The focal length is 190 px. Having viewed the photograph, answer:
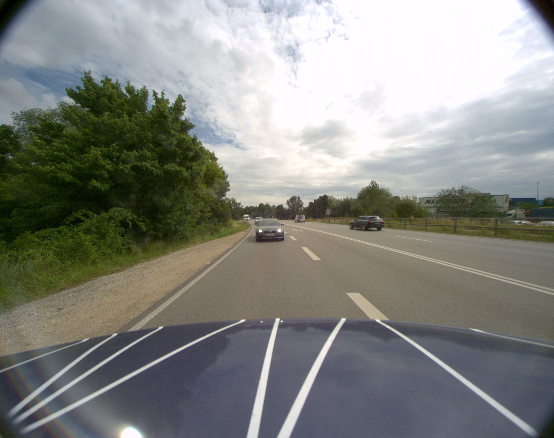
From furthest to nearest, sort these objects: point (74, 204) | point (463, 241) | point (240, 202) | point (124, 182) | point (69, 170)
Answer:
point (240, 202) → point (74, 204) → point (463, 241) → point (124, 182) → point (69, 170)

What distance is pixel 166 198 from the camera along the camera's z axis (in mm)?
13403

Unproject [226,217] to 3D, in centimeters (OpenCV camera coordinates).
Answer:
(-679, -50, 2570)

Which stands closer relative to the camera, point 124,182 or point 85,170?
point 85,170

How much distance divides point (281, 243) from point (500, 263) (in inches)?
358

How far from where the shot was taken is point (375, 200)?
42370 mm

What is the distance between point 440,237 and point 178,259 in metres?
15.9

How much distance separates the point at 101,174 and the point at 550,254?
17980mm

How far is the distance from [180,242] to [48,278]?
787 cm

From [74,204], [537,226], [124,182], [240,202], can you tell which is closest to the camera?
[124,182]

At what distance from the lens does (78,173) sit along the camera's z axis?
9.02 m

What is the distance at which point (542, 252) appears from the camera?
7.70 m

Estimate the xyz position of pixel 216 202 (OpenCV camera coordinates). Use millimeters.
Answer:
(-7090, -2179, 22306)

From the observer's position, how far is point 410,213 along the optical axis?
30.0 m

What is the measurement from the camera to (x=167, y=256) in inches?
391

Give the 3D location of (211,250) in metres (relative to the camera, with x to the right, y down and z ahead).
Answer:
(-3.69, 1.65, 10.82)

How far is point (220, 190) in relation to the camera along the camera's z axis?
23.8 metres

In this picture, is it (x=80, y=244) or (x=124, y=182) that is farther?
(x=124, y=182)

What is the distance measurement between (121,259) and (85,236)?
66.0 inches

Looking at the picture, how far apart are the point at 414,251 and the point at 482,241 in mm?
5709

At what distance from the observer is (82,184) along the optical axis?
9334mm

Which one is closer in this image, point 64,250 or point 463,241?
point 64,250

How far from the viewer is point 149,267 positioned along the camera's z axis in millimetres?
7819
